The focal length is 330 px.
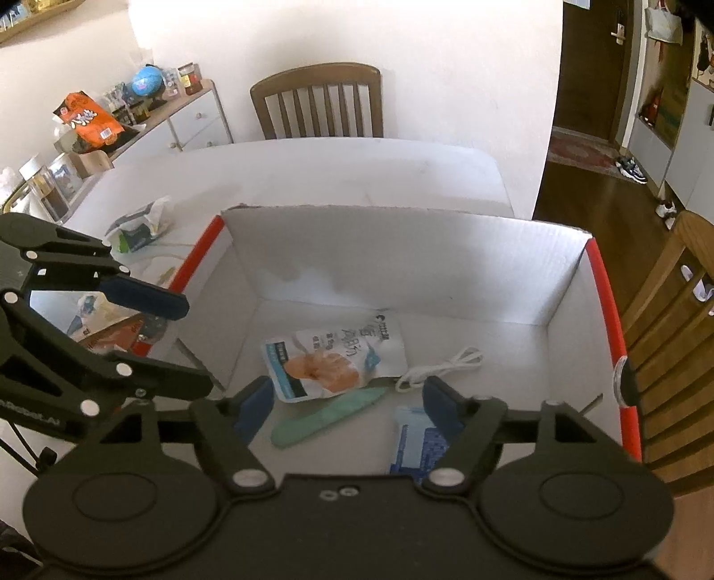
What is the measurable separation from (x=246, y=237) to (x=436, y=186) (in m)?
0.263

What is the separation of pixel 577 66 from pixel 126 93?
2767 millimetres

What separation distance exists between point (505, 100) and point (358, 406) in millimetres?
1106

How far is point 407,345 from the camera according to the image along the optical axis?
0.259 m

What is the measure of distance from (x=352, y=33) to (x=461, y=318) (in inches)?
41.00

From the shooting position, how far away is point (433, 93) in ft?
3.056

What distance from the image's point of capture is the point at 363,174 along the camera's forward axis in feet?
1.432

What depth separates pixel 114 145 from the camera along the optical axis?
733mm

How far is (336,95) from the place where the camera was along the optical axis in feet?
3.254

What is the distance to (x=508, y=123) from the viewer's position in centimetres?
93.2

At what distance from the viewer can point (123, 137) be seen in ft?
2.452

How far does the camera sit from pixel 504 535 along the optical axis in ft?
0.129

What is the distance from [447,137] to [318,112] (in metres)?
0.468

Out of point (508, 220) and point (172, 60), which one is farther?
point (172, 60)

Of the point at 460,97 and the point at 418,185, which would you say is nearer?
the point at 418,185

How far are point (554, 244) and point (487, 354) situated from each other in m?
0.100

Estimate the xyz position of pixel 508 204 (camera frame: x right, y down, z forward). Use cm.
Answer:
(19.8, -12.1, 36.6)

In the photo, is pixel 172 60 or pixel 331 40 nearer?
pixel 331 40

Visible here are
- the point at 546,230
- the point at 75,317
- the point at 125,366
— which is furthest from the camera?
the point at 75,317

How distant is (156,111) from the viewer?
983 mm

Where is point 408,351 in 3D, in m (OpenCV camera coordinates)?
(0.047, 0.038, 0.256)

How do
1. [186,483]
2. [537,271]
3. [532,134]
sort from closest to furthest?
[186,483], [537,271], [532,134]

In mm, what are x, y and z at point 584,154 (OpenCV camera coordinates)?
(1694, -1058, 1767)
